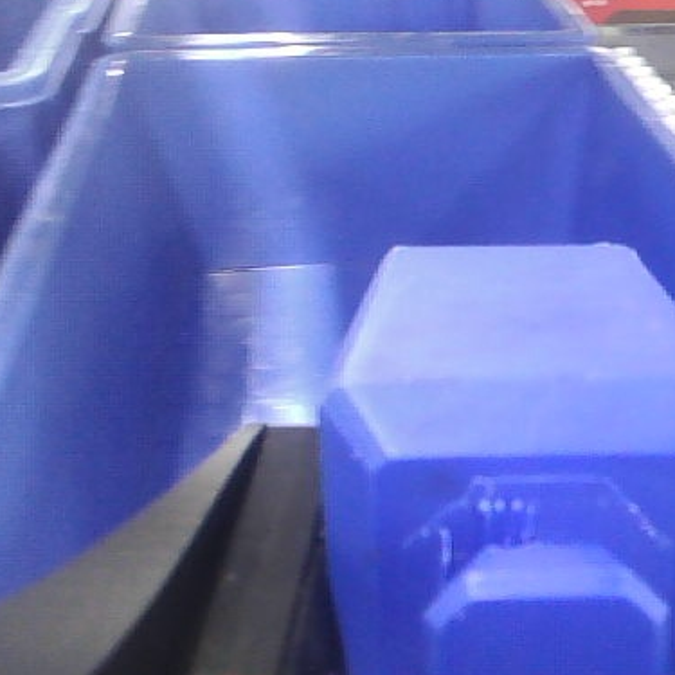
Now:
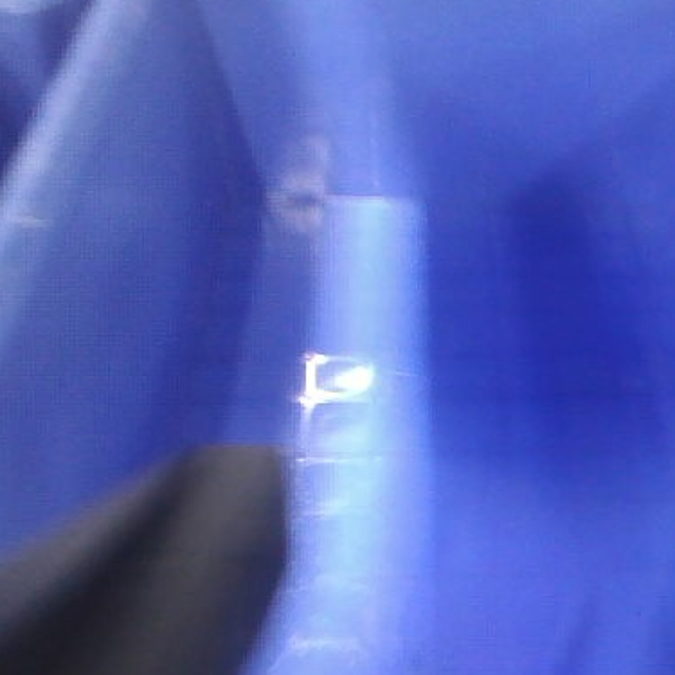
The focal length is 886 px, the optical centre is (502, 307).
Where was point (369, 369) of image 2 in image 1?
[295, 377]
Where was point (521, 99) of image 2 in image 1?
[400, 172]
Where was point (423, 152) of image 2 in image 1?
[329, 220]
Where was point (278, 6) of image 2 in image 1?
[207, 115]
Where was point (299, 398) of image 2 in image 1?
[240, 400]
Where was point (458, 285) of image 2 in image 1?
hidden
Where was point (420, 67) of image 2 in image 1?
[319, 153]
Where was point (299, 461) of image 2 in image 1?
hidden
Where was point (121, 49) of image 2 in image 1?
[95, 135]
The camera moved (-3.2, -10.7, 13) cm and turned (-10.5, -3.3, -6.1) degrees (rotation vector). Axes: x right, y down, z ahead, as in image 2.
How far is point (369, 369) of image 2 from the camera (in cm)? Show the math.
In image 1: (295, 377)
Lens distortion: small
Corrected for the turn = (295, 377) rotated by (10.5, 3.3, 6.1) degrees = (350, 195)
Shift in y = 195 - 369 = -174 px
Pixels from centre = 195 - 307 = -112 px
Depth = (focal length * move down - pixels from centre * move ahead) / shift = (886 * (-10.7) - (-112) * 13) / (-174) = (-9480.2 - (-1456)) / (-174) = -8024.2 / (-174) = 46.1 cm
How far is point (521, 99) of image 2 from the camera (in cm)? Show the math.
In image 1: (400, 172)
Lens distortion: small
Corrected for the turn = (400, 172) rotated by (10.5, 3.3, 6.1) degrees = (472, -8)
Shift in y = -8 - 99 = -107 px
Pixels from centre = -8 - 307 = -315 px
Depth = (focal length * move down - pixels from centre * move ahead) / shift = (886 * (-10.7) - (-315) * 13) / (-107) = (-9480.2 - (-4095)) / (-107) = -5385.2 / (-107) = 50.3 cm
